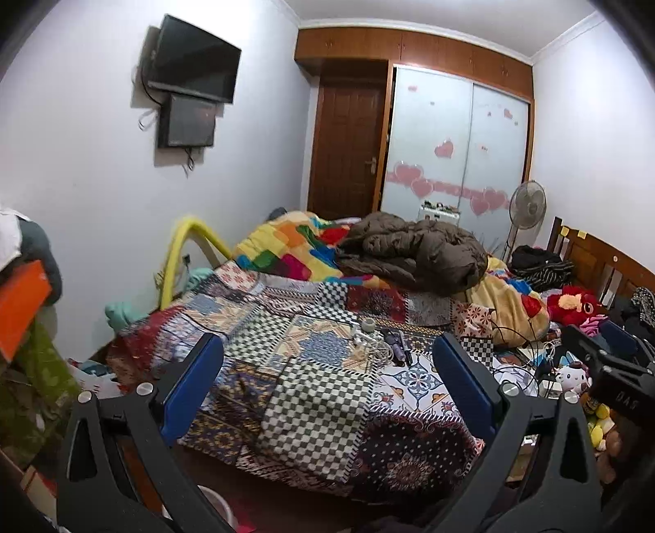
**Checking: how far is the colourful blanket at (x=286, y=249) from my camera right now? Report lengths in cm. No need to be exact. Leave out the unit.**
100

**Identify whichever of the brown jacket at (x=409, y=249) and the point at (x=206, y=81) lies farther from the camera.**
point at (x=206, y=81)

**Checking: how far is the point at (x=307, y=267) from my camera right now? Report lengths in cm. No need to be exact. Leave out the unit.**
96

**quick q: the small round roll at (x=368, y=325) under 100 cm from the cam?**
Yep.

**Seen from the camera, which is farther off, the point at (x=470, y=130) or the patchwork quilt at (x=320, y=393)?**
point at (x=470, y=130)

**From the patchwork quilt at (x=320, y=393), how far is the small round roll at (x=368, y=325)? Report lengths in cm. No need to be exact. Leave out the unit.**
25

**Please report how much more distance separates the camera from the point at (x=315, y=83) than from the point at (x=459, y=119). Report lengths in cm. No need to be exact. Leave out the unit.**
71

**What distance is the point at (x=317, y=392) from the camera at? Report lengths in cm. No need to be exact. Leave out the unit.**
46

